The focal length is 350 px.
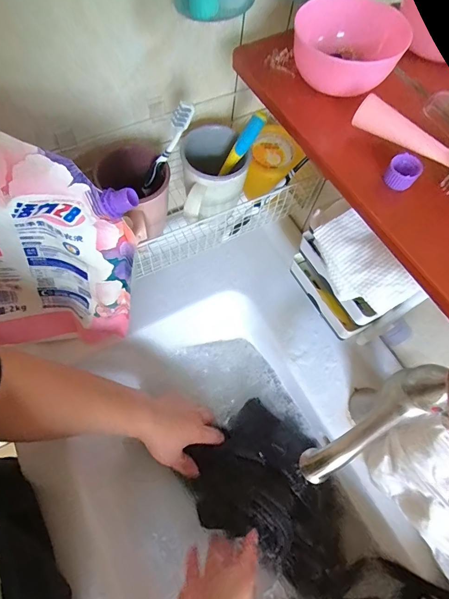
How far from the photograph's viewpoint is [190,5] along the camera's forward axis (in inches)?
11.21

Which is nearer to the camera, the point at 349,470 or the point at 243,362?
the point at 349,470

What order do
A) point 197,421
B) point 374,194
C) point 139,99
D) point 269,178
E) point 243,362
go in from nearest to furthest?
point 374,194
point 139,99
point 269,178
point 197,421
point 243,362

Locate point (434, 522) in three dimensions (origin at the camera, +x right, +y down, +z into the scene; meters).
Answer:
(0.216, 0.230, 0.372)

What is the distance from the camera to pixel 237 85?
427mm

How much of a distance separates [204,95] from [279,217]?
17.8cm

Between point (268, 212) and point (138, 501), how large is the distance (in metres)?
0.408

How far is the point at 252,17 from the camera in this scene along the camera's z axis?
363 millimetres

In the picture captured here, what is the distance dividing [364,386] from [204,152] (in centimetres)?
37.1

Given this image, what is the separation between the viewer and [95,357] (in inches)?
19.47

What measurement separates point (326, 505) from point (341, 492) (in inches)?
1.08

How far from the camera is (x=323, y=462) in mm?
342

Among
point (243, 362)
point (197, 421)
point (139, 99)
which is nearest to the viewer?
point (139, 99)

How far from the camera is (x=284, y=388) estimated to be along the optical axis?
531 millimetres

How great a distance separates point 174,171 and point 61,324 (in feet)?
0.863

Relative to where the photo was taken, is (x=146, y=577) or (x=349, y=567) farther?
(x=349, y=567)

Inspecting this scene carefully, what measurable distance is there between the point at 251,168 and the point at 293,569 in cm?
51.0

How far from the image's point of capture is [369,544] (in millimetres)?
459

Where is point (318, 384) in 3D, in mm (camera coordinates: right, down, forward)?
(129, 116, 489)

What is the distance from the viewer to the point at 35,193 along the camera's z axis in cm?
27.4

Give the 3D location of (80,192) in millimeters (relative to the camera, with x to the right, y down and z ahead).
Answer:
(-115, -85, 277)

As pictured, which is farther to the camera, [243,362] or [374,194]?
[243,362]

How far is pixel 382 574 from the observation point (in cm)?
44.6
